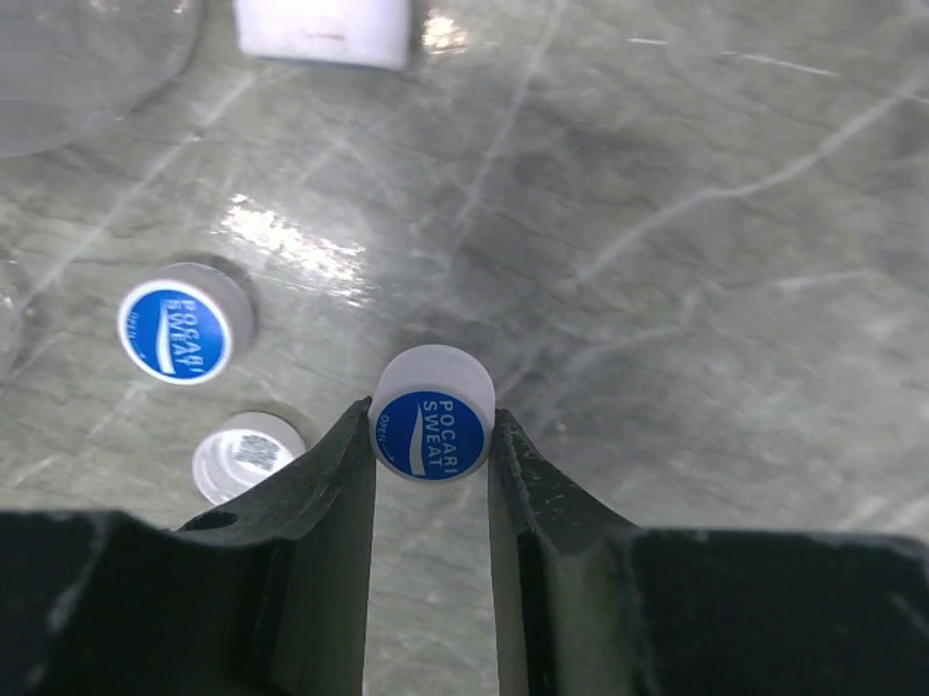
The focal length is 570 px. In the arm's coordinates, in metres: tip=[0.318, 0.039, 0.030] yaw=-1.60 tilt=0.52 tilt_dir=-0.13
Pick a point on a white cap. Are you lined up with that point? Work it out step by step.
White cap: pixel (253, 445)
Spot straight below the gripper: (440, 419)
Error right in the image ≈ -0.056 m
Error up in the image ≈ -0.017 m
Image right, in the arm's axes = (cos(yaw), sin(yaw)) = (cos(-1.60), sin(-1.60)) = (-0.029, -1.000)
Image up, in the arm's axes = (-sin(yaw), cos(yaw)) = (1.000, -0.029)
Move = error right · image right + error up · image up = -0.056 · (-0.029, -1.000) + (-0.017) · (1.000, -0.029) = (-0.015, 0.056) m
New position = tip + move = (0.318, 0.039) + (-0.015, 0.056) = (0.303, 0.095) m
Distance to move = √((-0.015)² + 0.056²) = 0.058 m
Lined up (within 0.02 m)? 0.058 ≥ 0.02, so no
